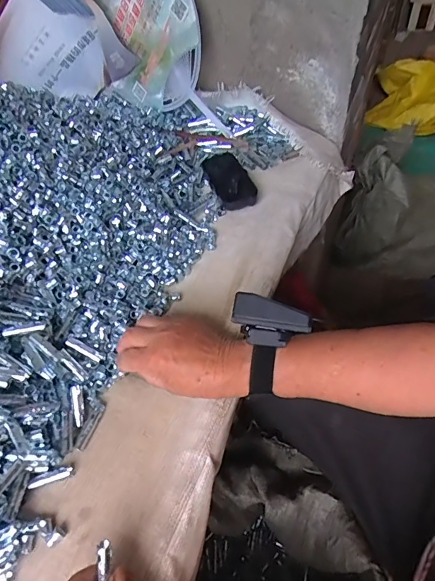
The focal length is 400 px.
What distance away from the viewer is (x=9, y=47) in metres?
0.644

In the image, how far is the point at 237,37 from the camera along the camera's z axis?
0.574m

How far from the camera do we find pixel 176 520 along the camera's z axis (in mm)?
341

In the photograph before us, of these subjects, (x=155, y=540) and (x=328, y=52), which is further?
(x=328, y=52)

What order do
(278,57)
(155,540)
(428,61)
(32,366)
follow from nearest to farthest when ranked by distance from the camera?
1. (155,540)
2. (32,366)
3. (278,57)
4. (428,61)

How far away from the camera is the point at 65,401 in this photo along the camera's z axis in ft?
1.329

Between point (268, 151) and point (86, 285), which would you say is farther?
point (268, 151)

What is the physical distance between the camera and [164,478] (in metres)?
0.363

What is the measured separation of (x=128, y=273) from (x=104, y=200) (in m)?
0.096

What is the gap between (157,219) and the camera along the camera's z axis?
1.716 ft

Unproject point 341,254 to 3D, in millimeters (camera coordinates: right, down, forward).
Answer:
(364, -105, 1186)

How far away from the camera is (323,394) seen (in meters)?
0.362

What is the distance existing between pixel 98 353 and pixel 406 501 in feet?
1.095

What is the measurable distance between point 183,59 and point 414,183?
87.3 cm

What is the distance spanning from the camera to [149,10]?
22.32 inches

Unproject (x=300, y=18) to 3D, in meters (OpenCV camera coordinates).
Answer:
(0.108, -0.352, 0.524)

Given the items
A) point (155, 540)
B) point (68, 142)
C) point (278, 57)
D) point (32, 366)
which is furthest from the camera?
point (278, 57)

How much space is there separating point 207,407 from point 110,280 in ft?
0.621

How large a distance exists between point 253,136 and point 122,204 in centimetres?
25.2

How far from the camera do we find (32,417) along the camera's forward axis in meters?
0.385

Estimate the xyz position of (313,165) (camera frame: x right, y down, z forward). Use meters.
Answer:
(0.138, -0.180, 0.583)

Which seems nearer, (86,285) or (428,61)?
(86,285)

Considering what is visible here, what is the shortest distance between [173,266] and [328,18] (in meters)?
0.373
